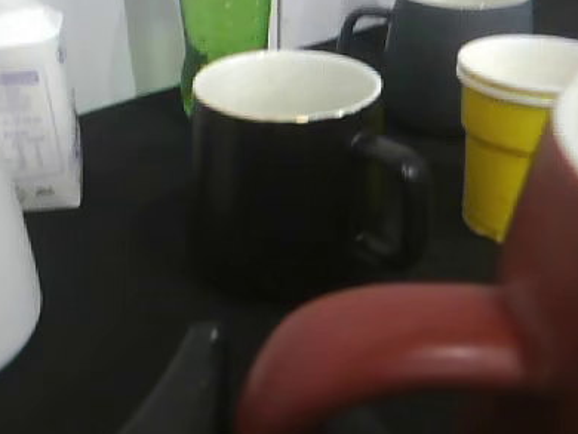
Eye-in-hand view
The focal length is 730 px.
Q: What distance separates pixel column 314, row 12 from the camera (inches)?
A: Approximately 23.8 in
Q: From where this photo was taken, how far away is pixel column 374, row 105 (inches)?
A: Approximately 11.5 in
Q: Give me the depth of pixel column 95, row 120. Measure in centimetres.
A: Approximately 47.1 cm
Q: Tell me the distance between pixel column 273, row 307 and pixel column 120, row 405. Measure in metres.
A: Approximately 0.077 m
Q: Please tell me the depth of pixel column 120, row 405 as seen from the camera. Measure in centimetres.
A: Approximately 25.6 cm
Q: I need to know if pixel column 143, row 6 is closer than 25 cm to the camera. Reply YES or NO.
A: NO
